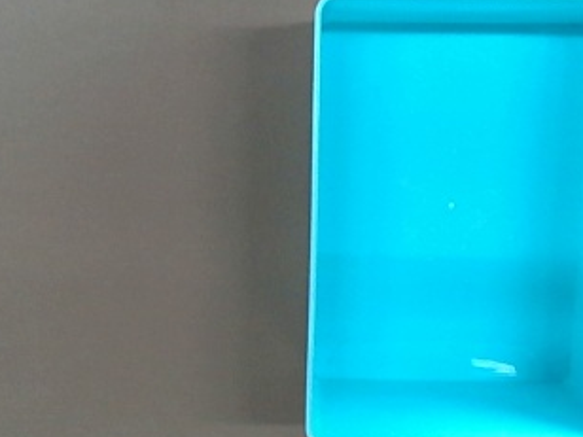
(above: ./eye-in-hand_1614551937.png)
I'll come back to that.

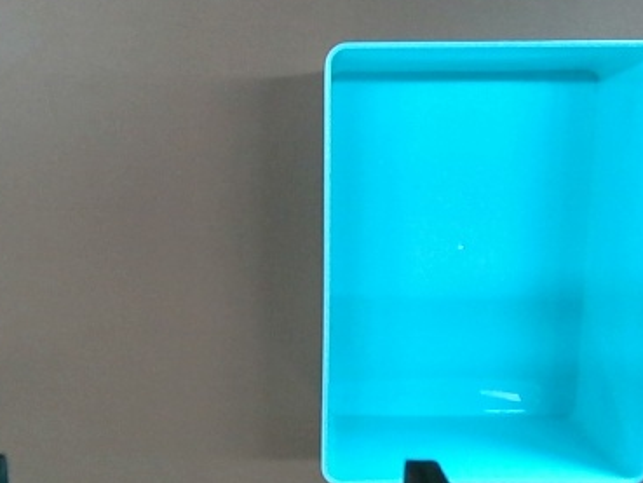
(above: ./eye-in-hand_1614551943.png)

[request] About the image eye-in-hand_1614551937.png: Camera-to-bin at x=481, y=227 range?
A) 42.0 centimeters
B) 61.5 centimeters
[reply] B
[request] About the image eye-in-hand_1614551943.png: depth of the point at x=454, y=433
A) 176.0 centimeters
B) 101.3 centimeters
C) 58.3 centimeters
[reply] C
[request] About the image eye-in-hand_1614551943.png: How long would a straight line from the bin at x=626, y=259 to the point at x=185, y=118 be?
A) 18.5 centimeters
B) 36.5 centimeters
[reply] B
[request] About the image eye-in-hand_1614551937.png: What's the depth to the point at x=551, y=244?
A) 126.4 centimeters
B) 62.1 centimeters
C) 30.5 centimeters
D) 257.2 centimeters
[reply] B
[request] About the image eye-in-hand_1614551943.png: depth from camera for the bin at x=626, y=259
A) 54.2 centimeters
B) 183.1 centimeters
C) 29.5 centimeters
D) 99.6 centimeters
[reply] A
